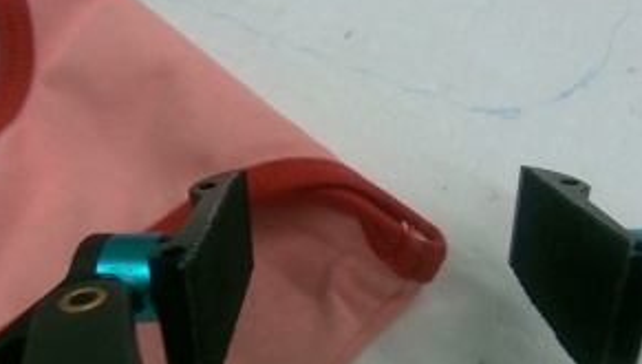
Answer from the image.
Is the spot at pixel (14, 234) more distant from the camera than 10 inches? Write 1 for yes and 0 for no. 0
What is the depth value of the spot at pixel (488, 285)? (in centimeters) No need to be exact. 11 centimeters
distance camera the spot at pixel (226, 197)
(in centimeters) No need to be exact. 8 centimeters
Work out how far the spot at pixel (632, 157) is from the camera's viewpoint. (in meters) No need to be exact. 0.12 meters
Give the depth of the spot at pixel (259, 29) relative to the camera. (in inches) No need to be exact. 7 inches
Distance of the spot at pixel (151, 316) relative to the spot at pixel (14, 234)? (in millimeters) 83 millimeters
